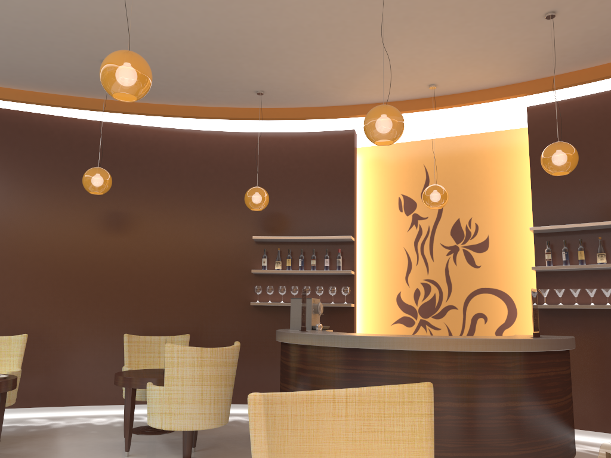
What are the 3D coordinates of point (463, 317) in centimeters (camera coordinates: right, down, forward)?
(212, 118, 707)

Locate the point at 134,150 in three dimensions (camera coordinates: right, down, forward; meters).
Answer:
(-2.33, -1.07, 7.20)

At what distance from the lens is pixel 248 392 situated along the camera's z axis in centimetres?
690

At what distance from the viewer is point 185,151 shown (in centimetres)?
735

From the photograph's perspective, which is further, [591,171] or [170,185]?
[170,185]

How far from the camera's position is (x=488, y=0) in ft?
15.2

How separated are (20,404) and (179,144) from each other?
3.82 metres

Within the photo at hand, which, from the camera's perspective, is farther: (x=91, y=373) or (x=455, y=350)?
(x=91, y=373)

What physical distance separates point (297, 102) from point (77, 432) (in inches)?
182

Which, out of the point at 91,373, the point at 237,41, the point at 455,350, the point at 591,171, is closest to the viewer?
the point at 455,350

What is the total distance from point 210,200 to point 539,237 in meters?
4.22

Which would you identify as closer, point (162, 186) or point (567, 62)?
point (567, 62)

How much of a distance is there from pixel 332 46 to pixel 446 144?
2.77 m

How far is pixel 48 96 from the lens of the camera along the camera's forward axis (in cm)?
675

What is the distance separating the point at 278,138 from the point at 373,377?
419 cm

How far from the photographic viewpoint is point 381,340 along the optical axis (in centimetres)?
415

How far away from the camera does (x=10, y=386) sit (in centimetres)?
444

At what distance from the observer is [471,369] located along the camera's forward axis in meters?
4.05

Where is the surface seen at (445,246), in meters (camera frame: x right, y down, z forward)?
(1.93, 0.24, 7.31)

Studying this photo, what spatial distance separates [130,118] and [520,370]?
18.9 ft

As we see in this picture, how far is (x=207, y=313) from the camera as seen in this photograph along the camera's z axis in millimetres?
7038

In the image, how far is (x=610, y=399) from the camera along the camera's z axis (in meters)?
5.51

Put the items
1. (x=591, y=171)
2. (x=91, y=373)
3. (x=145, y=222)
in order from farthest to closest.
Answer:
(x=145, y=222)
(x=91, y=373)
(x=591, y=171)
